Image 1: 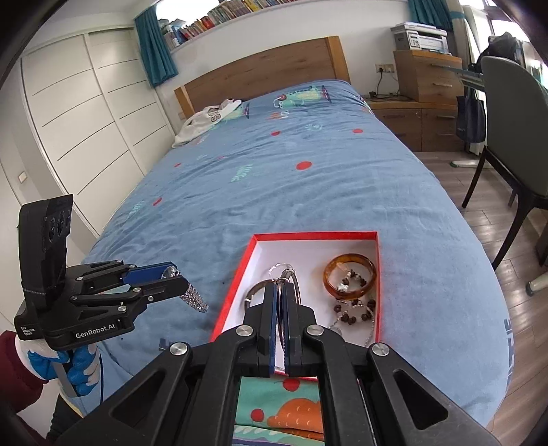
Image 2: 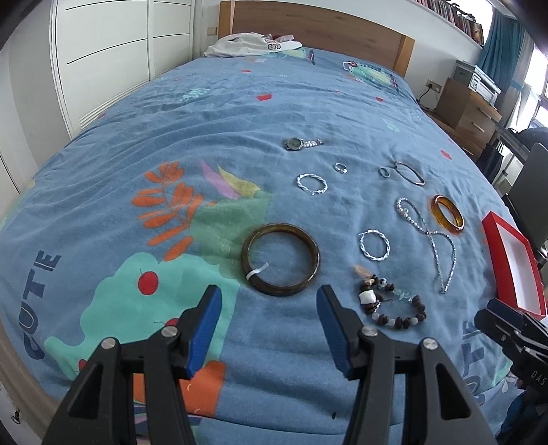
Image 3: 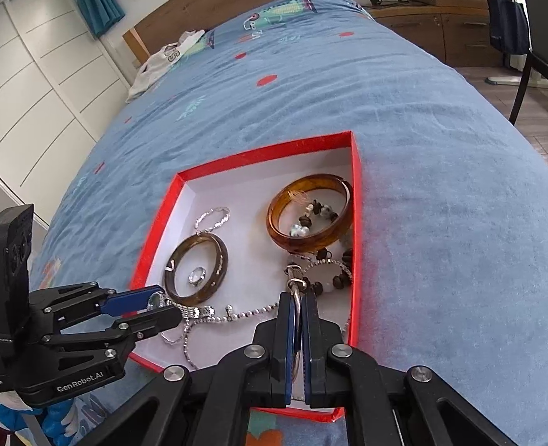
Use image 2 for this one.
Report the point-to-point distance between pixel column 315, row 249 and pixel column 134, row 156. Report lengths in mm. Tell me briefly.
Estimated: 302 mm.

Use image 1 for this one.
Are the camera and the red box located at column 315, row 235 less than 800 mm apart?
yep

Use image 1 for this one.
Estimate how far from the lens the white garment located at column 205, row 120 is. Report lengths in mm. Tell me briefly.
1366 mm, roughly.

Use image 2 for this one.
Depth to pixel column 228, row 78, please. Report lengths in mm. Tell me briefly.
Somewhere near 584 mm.

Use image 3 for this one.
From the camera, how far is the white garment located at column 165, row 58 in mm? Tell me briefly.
About 1196 mm from the camera.

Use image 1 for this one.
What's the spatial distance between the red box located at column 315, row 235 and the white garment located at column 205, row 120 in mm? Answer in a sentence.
That's roughly 1484 mm.

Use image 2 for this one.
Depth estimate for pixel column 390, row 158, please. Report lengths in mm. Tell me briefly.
350 mm from the camera.

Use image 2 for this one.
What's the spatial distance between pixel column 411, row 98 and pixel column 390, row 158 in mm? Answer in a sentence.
The distance is about 1198 mm.

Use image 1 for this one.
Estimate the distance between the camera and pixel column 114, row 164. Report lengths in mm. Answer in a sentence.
I'd estimate 1201 mm.

